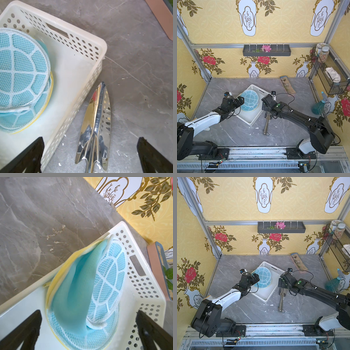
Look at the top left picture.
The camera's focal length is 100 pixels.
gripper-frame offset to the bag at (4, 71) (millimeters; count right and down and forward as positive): (-191, -19, 145)
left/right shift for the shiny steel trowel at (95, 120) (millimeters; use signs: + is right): 13
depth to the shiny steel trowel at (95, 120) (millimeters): 208
